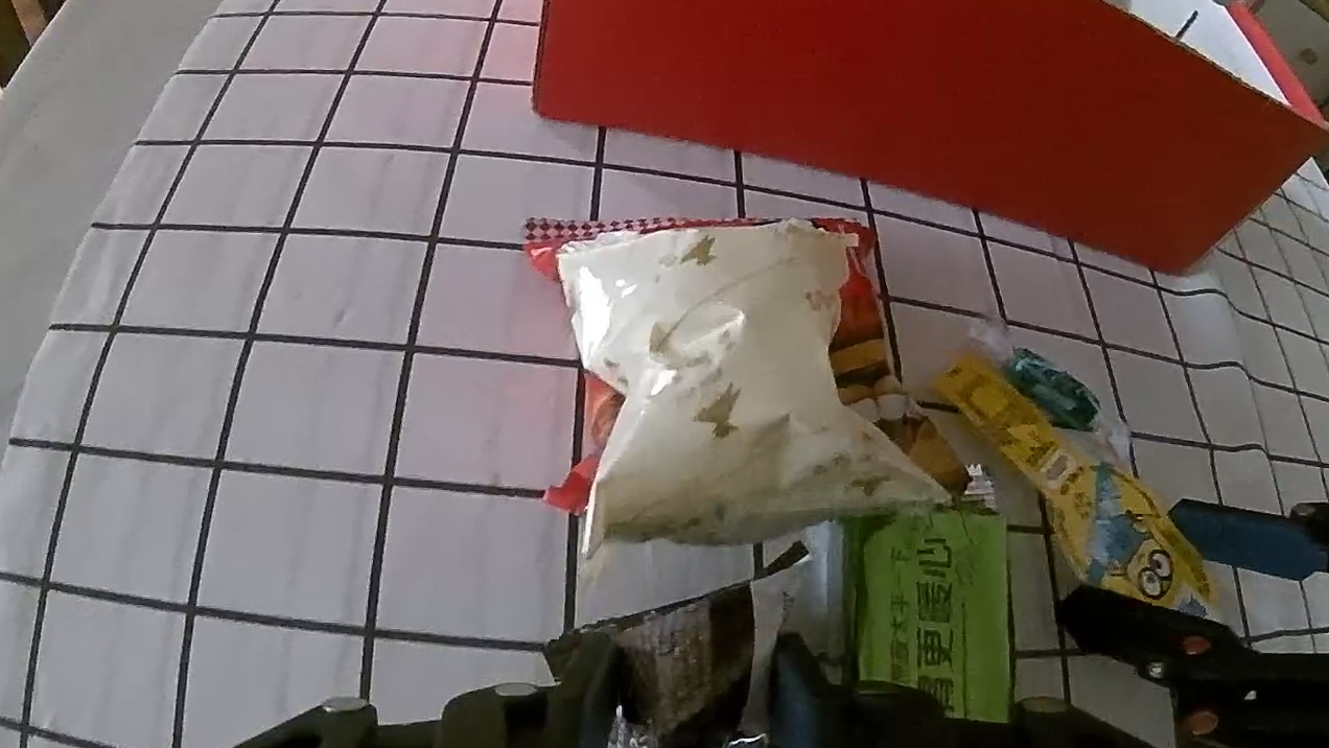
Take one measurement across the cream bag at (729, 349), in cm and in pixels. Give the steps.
True span ≈ 5.8 cm
Edge pixels: (705, 229), (768, 539)
Apparent span = √((768 - 705)² + (539 - 229)²) = 316 px
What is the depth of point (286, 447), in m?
0.179
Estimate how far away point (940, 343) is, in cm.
23.9
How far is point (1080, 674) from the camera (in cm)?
20.4
